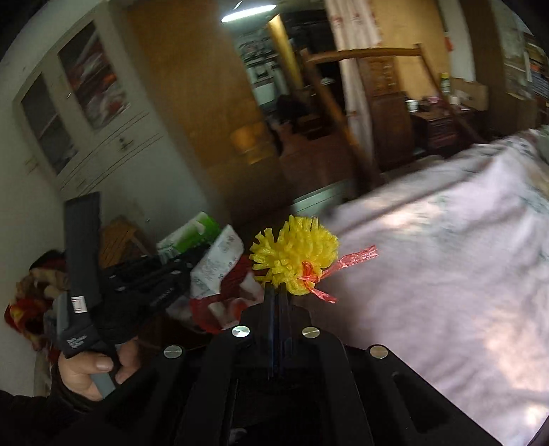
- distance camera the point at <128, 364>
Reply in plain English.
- The estimated depth of the point at <128, 364> from the camera is 12.1 cm.
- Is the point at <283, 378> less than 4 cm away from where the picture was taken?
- no
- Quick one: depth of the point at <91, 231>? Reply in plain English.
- The point at <91, 231> has a depth from the camera of 9.7 cm.
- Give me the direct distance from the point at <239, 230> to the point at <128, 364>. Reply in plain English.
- Going straight from the point at <239, 230> to the point at <128, 364> covers 152.5 cm.
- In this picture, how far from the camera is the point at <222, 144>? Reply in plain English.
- The distance between the camera and the point at <222, 144> comes out to 140.2 cm.
